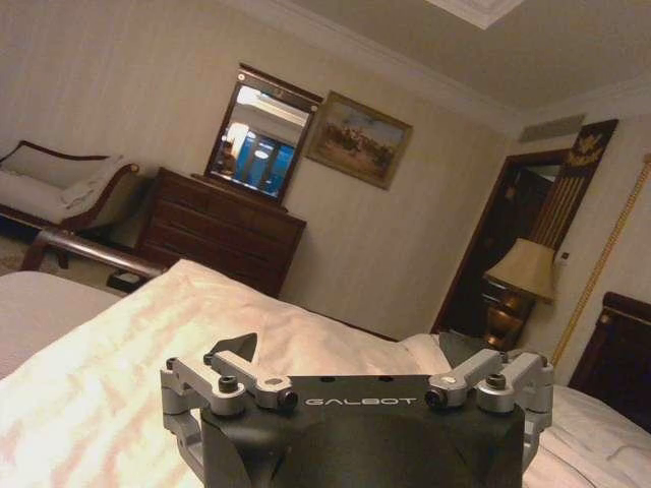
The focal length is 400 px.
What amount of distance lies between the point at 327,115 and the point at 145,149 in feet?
4.96

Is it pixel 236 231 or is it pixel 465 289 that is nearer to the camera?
pixel 236 231

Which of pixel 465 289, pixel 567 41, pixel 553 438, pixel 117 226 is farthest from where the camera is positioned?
pixel 465 289

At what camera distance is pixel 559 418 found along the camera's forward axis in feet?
5.17

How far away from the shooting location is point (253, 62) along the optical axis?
3.24 meters

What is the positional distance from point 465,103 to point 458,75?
297 millimetres

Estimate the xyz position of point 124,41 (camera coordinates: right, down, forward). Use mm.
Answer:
(-1580, -1631, 3096)

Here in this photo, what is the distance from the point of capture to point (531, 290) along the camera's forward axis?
7.714 feet

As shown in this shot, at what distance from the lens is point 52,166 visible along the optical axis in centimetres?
309.6

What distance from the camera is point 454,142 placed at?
140.45 inches

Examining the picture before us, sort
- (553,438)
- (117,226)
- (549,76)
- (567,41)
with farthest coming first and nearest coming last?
(117,226) → (549,76) → (567,41) → (553,438)

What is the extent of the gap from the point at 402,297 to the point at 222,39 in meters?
2.68

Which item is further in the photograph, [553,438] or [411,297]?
[411,297]

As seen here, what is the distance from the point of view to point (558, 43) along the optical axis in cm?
239.4

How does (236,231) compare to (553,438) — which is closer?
(553,438)

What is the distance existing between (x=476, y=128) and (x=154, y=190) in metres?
2.75

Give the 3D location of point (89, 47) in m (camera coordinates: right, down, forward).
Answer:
(-1.842, -1.571, 3.070)

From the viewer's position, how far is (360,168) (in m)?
3.50

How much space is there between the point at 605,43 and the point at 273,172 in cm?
238.0

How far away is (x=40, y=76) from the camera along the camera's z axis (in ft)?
10.03

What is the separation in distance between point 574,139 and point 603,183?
55.6 centimetres

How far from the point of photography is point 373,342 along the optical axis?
1694 millimetres

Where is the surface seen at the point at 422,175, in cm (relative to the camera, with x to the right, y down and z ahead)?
(84.7, -67.0, 358.1)
